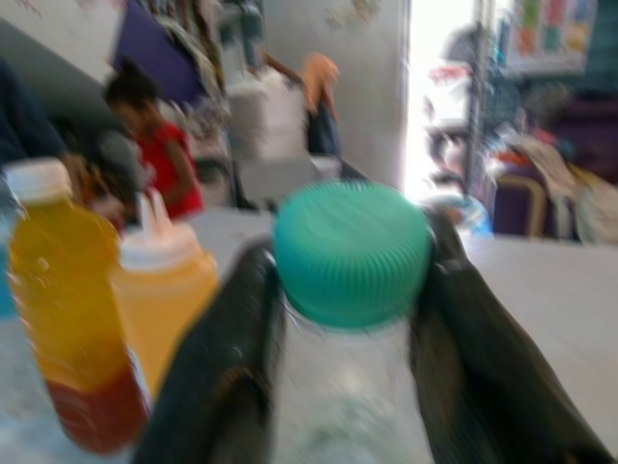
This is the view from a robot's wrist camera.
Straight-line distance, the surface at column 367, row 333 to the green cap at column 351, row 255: 16mm.
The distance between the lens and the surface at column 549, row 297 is 426mm.
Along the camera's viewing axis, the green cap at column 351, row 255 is 64mm out.
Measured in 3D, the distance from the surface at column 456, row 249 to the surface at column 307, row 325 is 31mm.
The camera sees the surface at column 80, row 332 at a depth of 230mm.
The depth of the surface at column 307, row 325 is 73mm.
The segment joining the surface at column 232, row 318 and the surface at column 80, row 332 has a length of 213mm.
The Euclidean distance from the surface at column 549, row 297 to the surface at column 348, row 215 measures 444mm.
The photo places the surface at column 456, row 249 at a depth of 73mm.
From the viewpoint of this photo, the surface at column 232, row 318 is 62mm away.
